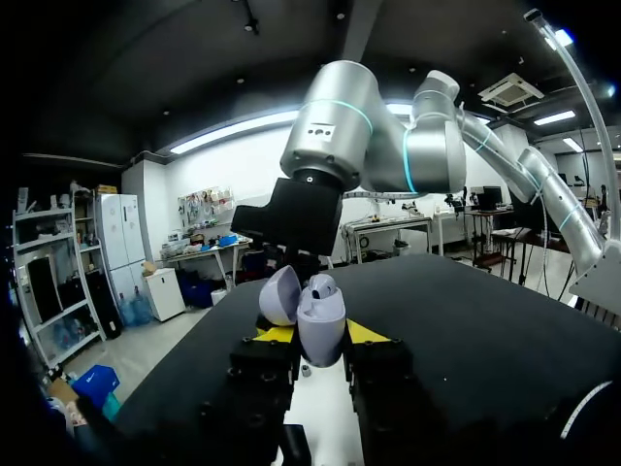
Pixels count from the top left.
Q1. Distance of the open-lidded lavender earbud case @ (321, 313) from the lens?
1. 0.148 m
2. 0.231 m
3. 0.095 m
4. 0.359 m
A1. 3

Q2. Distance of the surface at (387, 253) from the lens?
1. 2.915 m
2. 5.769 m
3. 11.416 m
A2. 1

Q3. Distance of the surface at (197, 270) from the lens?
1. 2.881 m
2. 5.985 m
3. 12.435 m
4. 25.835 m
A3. 1

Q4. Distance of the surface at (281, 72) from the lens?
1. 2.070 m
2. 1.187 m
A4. 1

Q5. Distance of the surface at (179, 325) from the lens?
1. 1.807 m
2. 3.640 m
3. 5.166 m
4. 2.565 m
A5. 1

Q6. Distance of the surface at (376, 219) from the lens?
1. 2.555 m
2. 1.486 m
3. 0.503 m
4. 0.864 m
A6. 1

